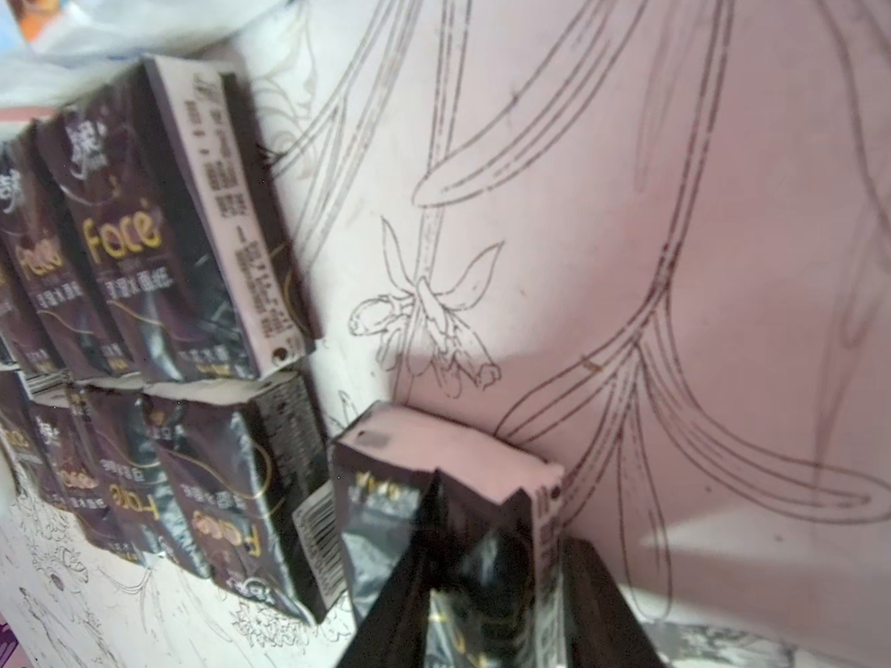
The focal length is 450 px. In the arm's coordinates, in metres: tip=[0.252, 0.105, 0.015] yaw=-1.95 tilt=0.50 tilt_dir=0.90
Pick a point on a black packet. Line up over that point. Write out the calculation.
Black packet: pixel (380, 501)
Spot straight below the gripper: (500, 569)
Offset right in the picture ≈ -0.022 m
Offset up in the picture ≈ 0.015 m
Picture right, in the arm's axes = (cos(yaw), sin(yaw)) = (cos(-1.95), sin(-1.95)) = (-0.370, -0.929)
Picture up, in the arm's axes = (-sin(yaw), cos(yaw)) = (0.929, -0.370)
Move = offset right × picture right + offset up × picture up = -0.022 × (-0.370, -0.929) + 0.015 × (0.929, -0.370) = (0.022, 0.015) m
Target = tip + move = (0.252, 0.105) + (0.022, 0.015) = (0.274, 0.120) m
Distance to move = √(0.022² + 0.015²) = 0.027 m
Lined up already (within 0.02 m)? 0.027 ≥ 0.02, so no
